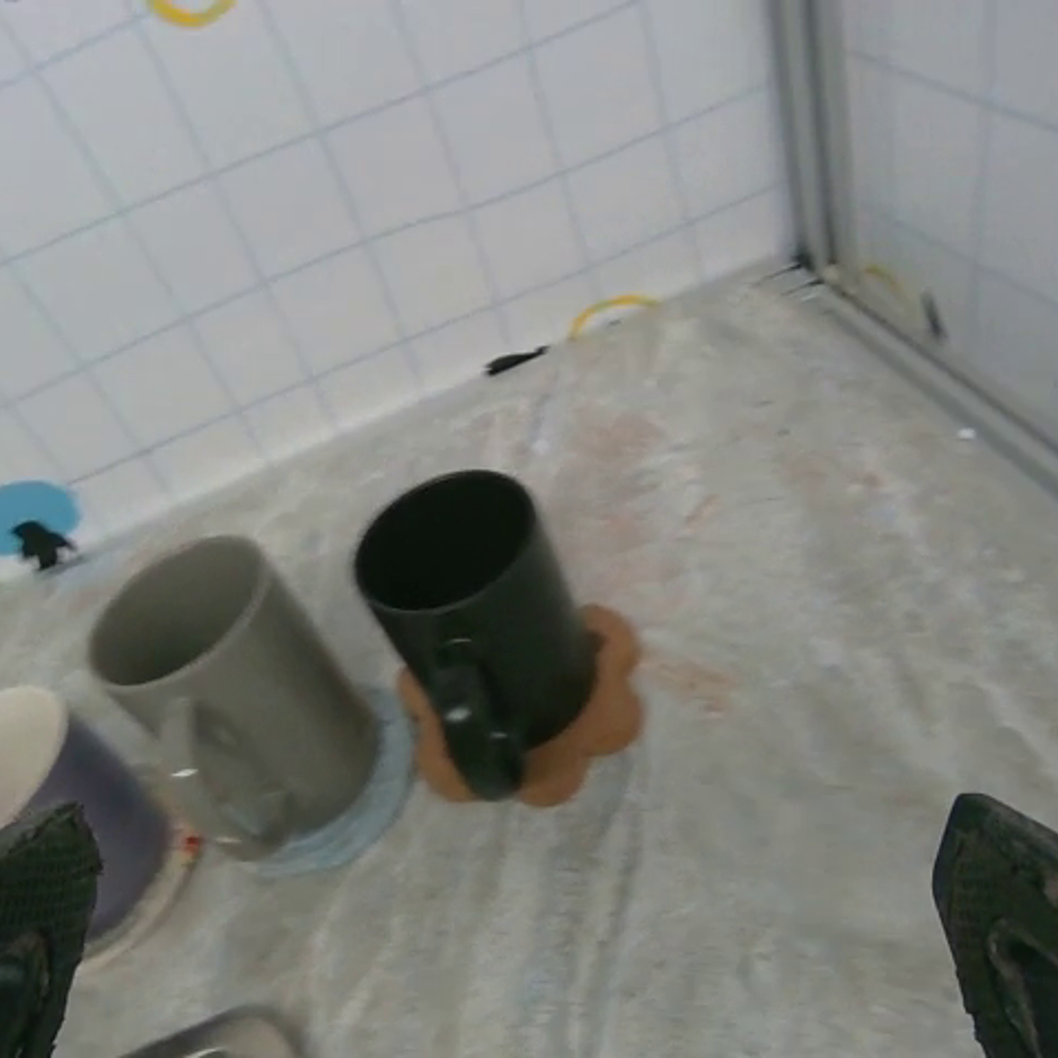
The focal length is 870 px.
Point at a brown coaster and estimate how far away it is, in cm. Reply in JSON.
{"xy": [605, 728], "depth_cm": 37.3}
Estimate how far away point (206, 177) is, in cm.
53.9
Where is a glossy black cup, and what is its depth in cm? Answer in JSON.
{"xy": [486, 673], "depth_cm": 33.3}
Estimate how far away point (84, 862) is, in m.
0.094
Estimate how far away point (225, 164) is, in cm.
53.7
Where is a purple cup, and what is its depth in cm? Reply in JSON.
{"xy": [12, 754], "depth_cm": 38.4}
